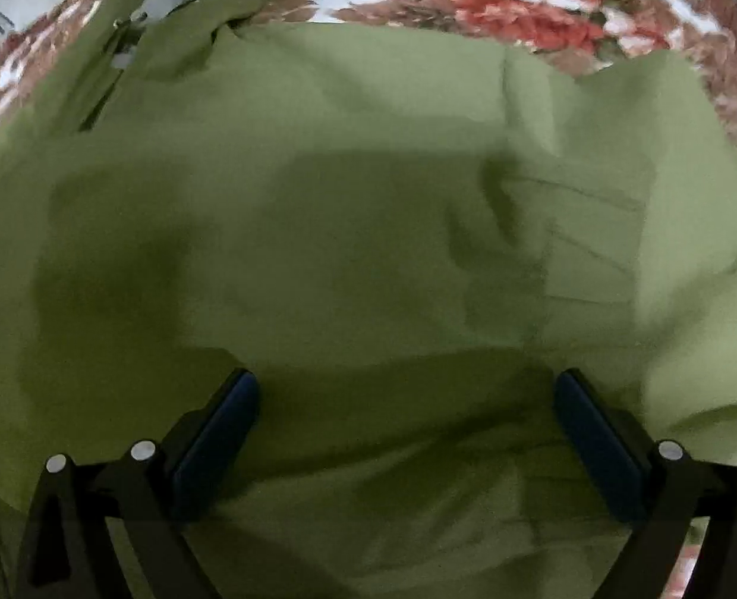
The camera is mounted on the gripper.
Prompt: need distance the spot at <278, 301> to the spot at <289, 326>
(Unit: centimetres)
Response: 1.0

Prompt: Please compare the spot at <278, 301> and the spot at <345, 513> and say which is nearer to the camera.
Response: spot at <345, 513>

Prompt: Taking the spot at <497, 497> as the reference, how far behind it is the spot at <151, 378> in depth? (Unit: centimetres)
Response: 2.3

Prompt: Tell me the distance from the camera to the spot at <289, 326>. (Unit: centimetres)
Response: 12.2

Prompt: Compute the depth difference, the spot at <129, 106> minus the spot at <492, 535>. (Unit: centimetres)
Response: 9.2

